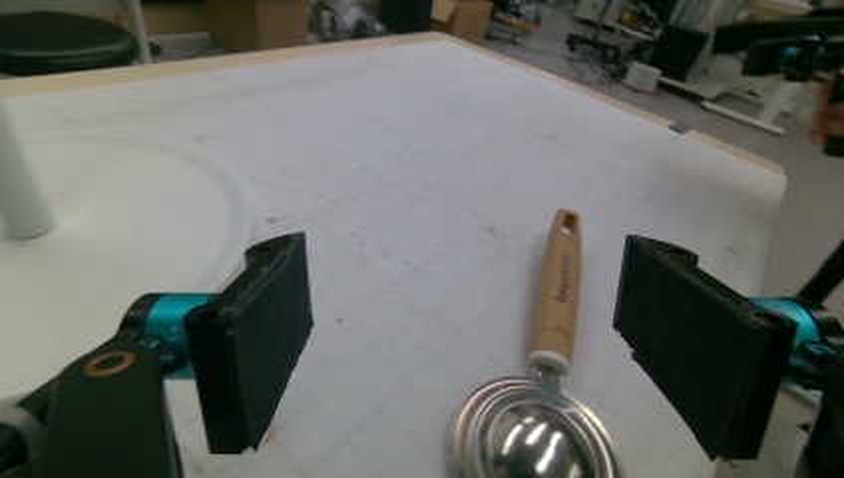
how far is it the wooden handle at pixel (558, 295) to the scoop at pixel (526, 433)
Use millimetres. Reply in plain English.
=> Straight-line distance, the wooden handle at pixel (558, 295) to the scoop at pixel (526, 433): 74 millimeters.
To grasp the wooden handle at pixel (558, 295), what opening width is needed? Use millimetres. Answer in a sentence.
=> To fit around the wooden handle at pixel (558, 295), the fingers should spread 22 millimeters.
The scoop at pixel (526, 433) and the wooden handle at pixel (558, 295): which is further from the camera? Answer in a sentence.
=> For the scoop at pixel (526, 433) versus the wooden handle at pixel (558, 295), the deeper object is the wooden handle.
